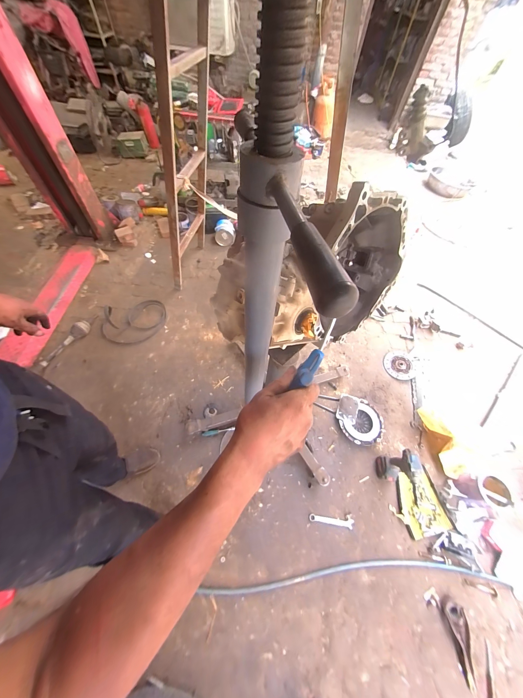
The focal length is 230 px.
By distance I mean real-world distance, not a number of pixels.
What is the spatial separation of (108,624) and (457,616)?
3.990ft

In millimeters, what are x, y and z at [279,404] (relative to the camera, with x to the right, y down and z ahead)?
(22, 67, 283)

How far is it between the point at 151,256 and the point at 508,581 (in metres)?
2.67

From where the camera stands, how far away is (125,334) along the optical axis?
151.1 cm

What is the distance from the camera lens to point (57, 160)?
1446 mm

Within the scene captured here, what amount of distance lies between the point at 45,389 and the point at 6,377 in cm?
10.2

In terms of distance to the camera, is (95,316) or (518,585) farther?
(95,316)

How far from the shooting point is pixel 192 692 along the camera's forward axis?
799mm

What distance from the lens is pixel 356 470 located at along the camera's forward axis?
1099 mm

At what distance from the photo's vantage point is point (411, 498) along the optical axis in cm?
100.2

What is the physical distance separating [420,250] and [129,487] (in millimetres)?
2612

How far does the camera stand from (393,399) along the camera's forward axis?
51.85 inches

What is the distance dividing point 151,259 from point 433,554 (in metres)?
2.42

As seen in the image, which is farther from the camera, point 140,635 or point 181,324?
point 181,324

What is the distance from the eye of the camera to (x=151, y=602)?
212 millimetres

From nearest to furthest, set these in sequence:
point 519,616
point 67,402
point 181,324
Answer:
point 67,402
point 519,616
point 181,324

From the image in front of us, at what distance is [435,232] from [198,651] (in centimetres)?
308.6

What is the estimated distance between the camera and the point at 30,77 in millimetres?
1198

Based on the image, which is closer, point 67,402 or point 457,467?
point 67,402

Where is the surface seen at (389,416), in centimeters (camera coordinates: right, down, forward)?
(69.7, 36.8, 126.9)

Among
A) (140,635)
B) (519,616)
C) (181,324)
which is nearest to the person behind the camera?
(140,635)

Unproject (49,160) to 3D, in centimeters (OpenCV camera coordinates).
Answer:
(-134.0, -118.6, 147.0)

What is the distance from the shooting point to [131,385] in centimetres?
136.0
